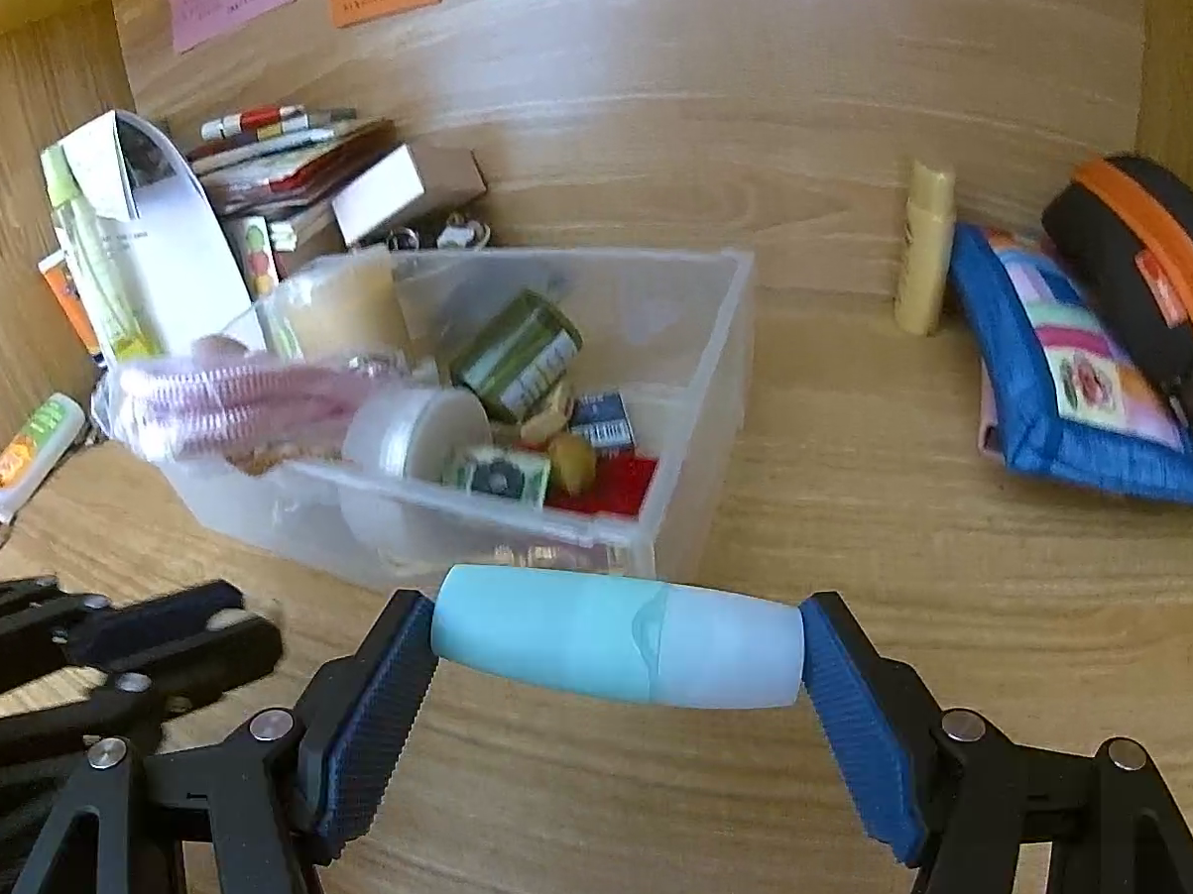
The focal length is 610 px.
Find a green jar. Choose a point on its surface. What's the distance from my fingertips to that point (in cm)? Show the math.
Where the fingertips would meet: at (618, 617), depth ≈ 12.9 cm
Green jar: at (520, 356), depth ≈ 26.8 cm
Ahead = object depth − fingertip depth = 26.8 − 12.9 = 13.9 cm
Right of the fingertips ≈ -4.3 cm
Down from the fingertips ≈ -7.8 cm
Distance = √(ahead² + right² + down²) = √(13.9² + (-4.3)² + (-7.8)²) = 16.5 cm
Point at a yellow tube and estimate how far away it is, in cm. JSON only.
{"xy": [926, 247], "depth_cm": 29.0}
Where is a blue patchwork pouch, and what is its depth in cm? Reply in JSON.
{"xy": [1080, 386], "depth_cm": 19.0}
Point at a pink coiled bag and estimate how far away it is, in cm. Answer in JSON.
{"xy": [247, 395], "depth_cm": 16.7}
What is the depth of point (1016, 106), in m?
0.259
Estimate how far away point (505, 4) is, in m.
0.301
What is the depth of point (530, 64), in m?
0.327
